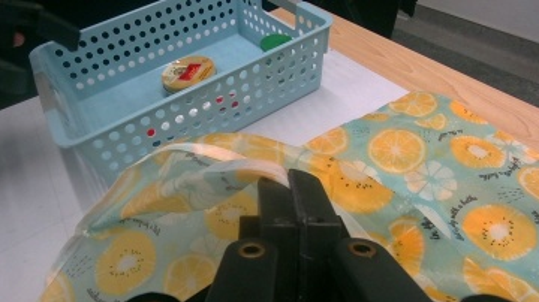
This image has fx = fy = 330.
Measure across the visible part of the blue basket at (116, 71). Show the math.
Real span ≈ 29.0 cm
Edge pixels: (49, 124), (329, 18)
Span in pixels = √((329 - 49)² + (124 - 18)²) = 299 px
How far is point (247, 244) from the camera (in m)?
0.07
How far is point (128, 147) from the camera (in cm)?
30.0
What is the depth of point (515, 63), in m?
1.35
